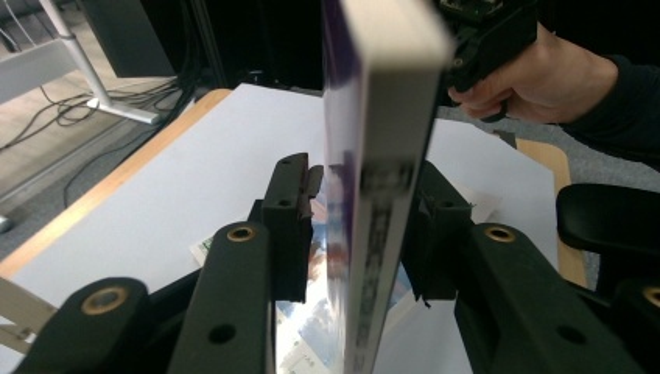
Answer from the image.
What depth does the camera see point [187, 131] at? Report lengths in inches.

20.2 in

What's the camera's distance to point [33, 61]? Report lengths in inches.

60.0 in

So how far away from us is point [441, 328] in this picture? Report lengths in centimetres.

28.4 cm

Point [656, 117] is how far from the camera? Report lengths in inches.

9.7 in

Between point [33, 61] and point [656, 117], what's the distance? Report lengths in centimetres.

210.0 cm

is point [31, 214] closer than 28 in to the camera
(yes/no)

No

